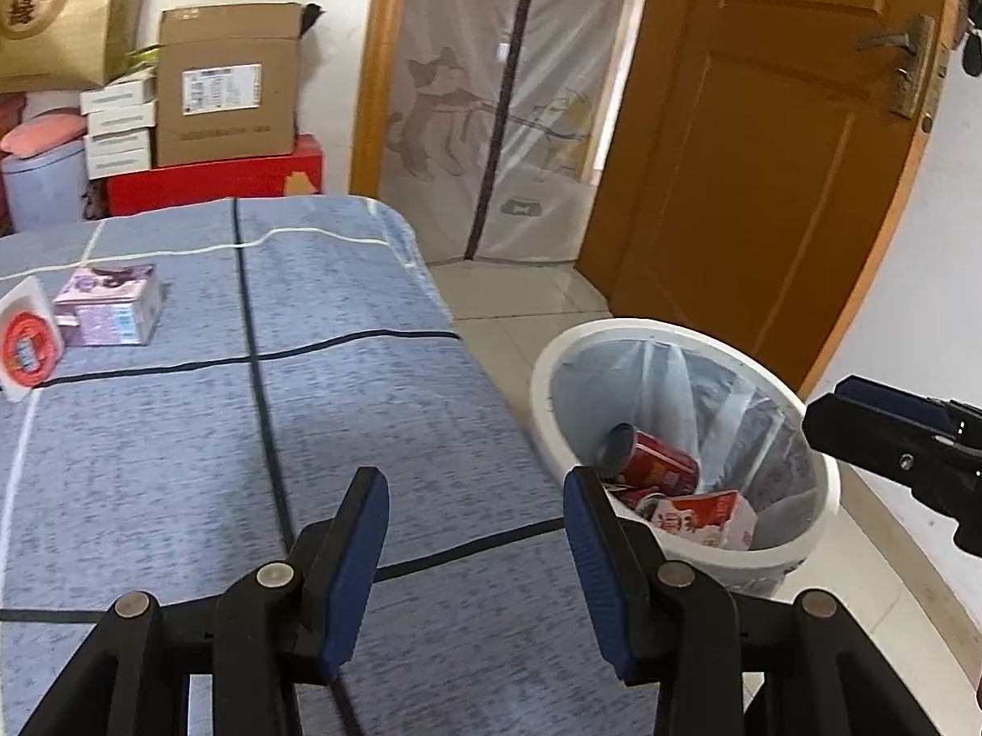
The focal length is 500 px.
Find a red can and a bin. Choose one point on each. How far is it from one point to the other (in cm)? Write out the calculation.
Red can: pixel (636, 456), depth ≈ 38.4 cm
Bin: pixel (690, 390), depth ≈ 42.1 cm
Gap across the image ≈ 8.0 cm
Depth gap = 42.1 - 38.4 = 3.7 cm
Straight-line distance = √(gap across the image² + depth gap²) = √(8.0² + 3.7²) = 8.8 cm
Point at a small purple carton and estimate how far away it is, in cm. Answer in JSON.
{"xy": [104, 306], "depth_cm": 25.5}
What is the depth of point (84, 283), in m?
0.26
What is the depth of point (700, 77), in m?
1.01
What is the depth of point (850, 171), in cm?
60.0
